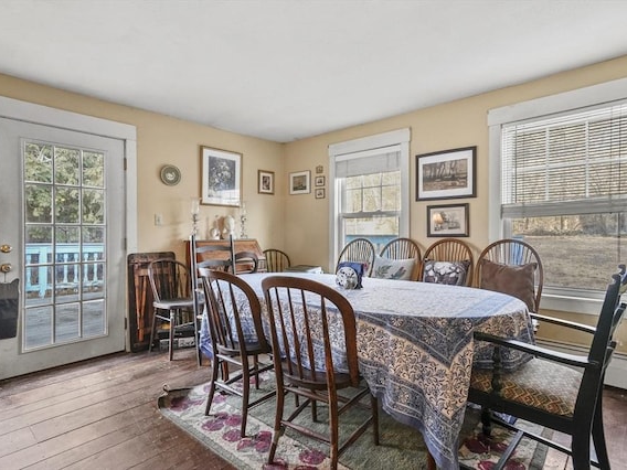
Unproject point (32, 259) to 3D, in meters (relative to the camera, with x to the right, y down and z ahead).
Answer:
(-2.29, 0.20, 2.91)

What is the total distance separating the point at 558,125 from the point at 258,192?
3.20 meters

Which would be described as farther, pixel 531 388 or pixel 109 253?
pixel 109 253

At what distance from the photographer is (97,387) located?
8.65ft

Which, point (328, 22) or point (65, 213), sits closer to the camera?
point (328, 22)

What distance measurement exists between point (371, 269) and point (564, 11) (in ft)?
7.83

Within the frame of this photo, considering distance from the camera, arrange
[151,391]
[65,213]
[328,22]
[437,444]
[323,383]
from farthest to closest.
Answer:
1. [65,213]
2. [151,391]
3. [328,22]
4. [323,383]
5. [437,444]

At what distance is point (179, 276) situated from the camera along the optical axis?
3.76m

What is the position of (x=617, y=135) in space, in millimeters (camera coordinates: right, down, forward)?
(2232, -733, 2653)

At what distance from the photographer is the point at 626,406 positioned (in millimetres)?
2353

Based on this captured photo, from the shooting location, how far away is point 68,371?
9.74 ft

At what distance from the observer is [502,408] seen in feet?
4.77

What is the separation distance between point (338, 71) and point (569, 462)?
2778 millimetres

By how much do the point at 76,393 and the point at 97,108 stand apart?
94.6 inches

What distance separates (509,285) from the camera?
2.77m

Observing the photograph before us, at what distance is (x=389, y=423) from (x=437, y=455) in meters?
0.78

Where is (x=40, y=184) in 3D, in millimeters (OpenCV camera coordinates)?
(-2257, -415, 2957)

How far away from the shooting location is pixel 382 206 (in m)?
4.02

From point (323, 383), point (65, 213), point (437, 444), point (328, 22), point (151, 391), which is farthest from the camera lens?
point (65, 213)

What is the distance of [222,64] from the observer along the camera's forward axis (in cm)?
263

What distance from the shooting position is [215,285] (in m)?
2.06

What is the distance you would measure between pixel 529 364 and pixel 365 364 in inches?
30.2

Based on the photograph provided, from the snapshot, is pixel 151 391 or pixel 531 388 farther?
pixel 151 391
